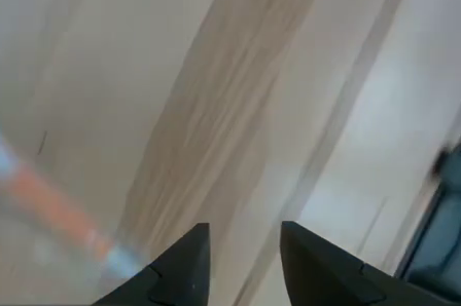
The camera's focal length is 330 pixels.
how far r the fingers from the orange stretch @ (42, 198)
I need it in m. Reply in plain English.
The gap is 0.080 metres.

